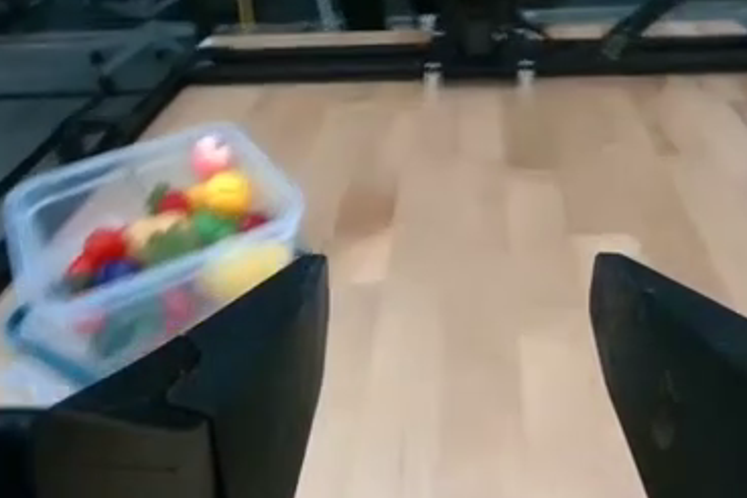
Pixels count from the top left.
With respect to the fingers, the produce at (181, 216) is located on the left.
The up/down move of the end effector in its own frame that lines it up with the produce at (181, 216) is 12.6 cm down.
